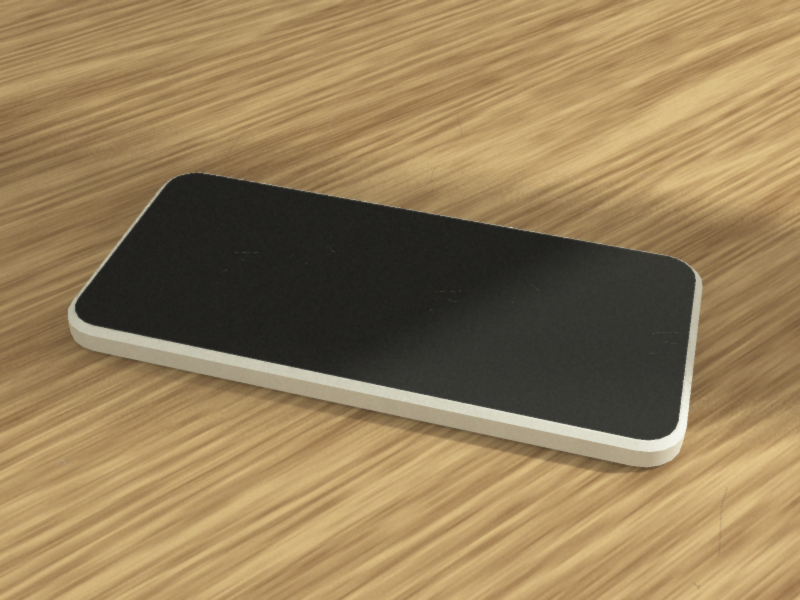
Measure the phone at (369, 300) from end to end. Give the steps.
Actual size ≈ 15.0 cm
Edge pixels: (115, 246), (692, 369)
Size in pixels = √((692 - 115)² + (369 - 246)²) = 590 px
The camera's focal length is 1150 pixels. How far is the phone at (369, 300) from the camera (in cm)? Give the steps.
Distance from the camera = focal length × actual size / size in pixels = 1150 × 15.0 / 590 = 29.2 cm
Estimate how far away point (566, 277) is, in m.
0.299
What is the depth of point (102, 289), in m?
0.290
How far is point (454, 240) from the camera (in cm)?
31.0
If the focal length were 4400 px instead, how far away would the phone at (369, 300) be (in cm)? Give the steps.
Distance from the camera = focal length × actual size / size in pixels = 4400 × 15.0 / 590 = 111.9 cm
